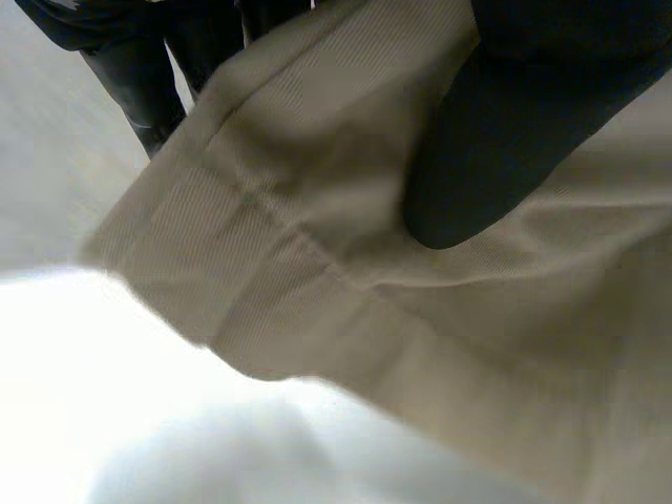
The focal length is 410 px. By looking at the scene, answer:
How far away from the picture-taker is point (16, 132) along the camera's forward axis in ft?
1.650

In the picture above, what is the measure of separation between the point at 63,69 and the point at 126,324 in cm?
36.6

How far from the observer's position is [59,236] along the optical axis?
0.548 m

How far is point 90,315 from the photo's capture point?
0.384 meters

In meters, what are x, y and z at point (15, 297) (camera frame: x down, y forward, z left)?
(0.047, 0.457, 0.360)

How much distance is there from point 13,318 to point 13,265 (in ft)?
0.601

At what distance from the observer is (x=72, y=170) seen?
53.6 centimetres

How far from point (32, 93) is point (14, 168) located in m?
0.095

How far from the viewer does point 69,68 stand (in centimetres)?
50.9

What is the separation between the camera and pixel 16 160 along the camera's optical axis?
510 mm

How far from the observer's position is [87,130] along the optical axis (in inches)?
20.96

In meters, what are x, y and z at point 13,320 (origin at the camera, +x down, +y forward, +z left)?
(0.062, 0.390, 0.309)

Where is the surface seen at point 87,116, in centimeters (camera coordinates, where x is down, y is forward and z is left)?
(-18.1, 52.8, 32.2)

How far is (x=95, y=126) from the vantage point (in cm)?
53.4

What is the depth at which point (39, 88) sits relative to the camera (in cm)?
50.2

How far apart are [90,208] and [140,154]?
0.322ft
